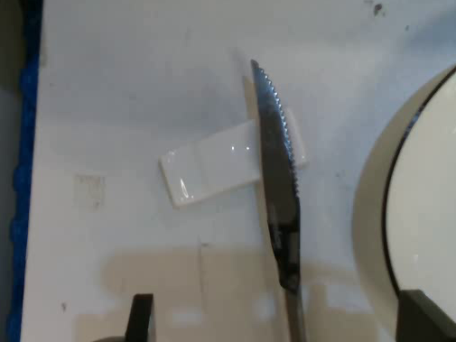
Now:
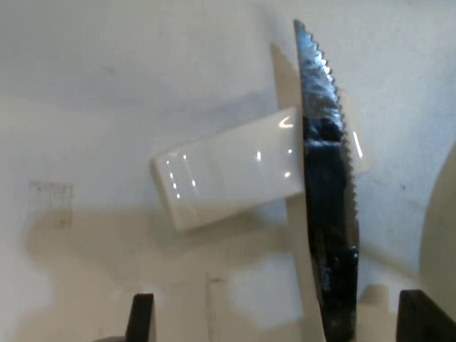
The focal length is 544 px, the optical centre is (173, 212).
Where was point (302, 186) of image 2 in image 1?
[261, 174]
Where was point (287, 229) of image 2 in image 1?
[255, 206]
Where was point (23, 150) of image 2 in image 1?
[72, 153]
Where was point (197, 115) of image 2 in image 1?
[191, 127]
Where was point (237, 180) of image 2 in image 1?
[215, 170]
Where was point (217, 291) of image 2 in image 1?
[206, 252]
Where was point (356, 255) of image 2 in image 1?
[298, 223]
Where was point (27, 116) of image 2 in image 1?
[75, 130]
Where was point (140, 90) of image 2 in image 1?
[152, 110]
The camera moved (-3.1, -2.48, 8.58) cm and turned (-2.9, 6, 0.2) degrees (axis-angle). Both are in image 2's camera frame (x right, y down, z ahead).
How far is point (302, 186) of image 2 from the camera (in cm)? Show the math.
Same point in image 1: (261, 174)
Lens distortion: small
With the camera's turn undone = (261, 174) rotated by (2.9, -6, -0.2) degrees = (203, 147)
Shift in x = 203 − 302 = -99 px
Pixels from centre = 203 − 173 = 30 px
Depth = (focal length × move right − pixels from centre × move ahead) ÷ shift = (544 × (-3.1) − 30 × 8.58) ÷ (-99) = (-1686.4 − 257.4) ÷ (-99) = -1943.8 ÷ (-99) = 19.6 cm
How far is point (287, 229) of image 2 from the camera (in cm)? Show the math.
Same point in image 1: (255, 206)
Lens distortion: small
With the camera's turn undone = (255, 206) rotated by (2.9, -6, -0.2) degrees = (197, 178)
Shift in x = 197 − 287 = -90 px
Pixels from centre = 197 − 173 = 24 px
Depth = (focal length × move right − pixels from centre × move ahead) ÷ shift = (544 × (-3.1) − 24 × 8.58) ÷ (-90) = (-1686.4 − 205.92) ÷ (-90) = -1892.32 ÷ (-90) = 21.0 cm
